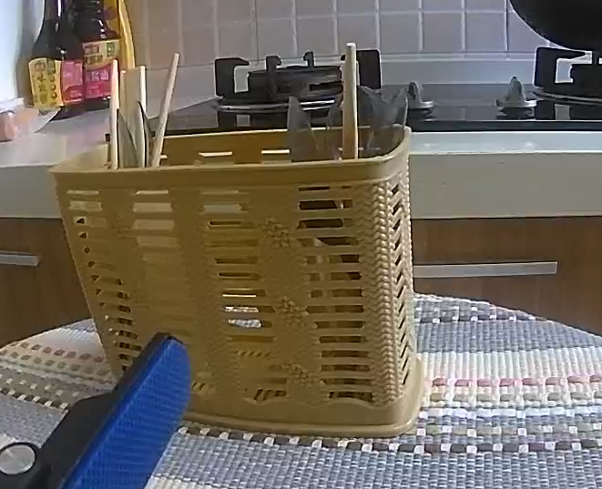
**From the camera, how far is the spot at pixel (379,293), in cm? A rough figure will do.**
25 cm

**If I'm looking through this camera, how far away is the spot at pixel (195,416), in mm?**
307 mm

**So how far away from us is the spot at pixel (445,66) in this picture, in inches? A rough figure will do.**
35 in

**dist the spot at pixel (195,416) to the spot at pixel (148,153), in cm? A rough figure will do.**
16 cm

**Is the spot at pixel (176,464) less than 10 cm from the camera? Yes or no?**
no

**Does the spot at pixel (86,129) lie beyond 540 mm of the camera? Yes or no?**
yes

